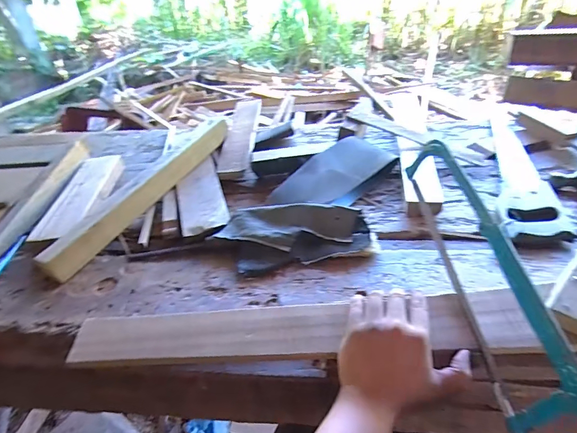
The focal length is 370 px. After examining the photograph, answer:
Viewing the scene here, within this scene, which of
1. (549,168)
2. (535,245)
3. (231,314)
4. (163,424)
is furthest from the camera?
(163,424)

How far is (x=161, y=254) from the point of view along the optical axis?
2.004ft

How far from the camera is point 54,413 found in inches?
42.76

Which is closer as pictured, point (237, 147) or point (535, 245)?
point (535, 245)

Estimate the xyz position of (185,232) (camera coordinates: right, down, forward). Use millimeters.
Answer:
(-168, 26, 612)

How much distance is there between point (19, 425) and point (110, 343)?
928 mm

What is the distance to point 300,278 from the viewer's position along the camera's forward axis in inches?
21.32

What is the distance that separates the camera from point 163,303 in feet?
1.71

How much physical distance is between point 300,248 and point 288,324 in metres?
0.15

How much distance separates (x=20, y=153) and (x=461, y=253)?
129.4cm

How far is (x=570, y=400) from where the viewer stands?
30.1cm

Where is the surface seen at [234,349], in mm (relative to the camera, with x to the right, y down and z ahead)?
(-64, 157, 443)

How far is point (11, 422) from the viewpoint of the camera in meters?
1.06

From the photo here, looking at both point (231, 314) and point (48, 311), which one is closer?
point (231, 314)

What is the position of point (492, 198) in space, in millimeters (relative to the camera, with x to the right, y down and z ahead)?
(344, -31, 632)

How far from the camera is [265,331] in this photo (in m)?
0.45

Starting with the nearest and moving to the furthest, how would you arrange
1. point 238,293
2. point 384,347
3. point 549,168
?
1. point 384,347
2. point 238,293
3. point 549,168

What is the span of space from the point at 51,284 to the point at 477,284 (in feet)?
2.07

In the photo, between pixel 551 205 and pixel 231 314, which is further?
pixel 551 205

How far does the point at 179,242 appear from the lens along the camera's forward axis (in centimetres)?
61.8

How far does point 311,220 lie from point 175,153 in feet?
1.03

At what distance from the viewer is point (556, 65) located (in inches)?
63.69

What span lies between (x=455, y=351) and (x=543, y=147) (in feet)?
1.90
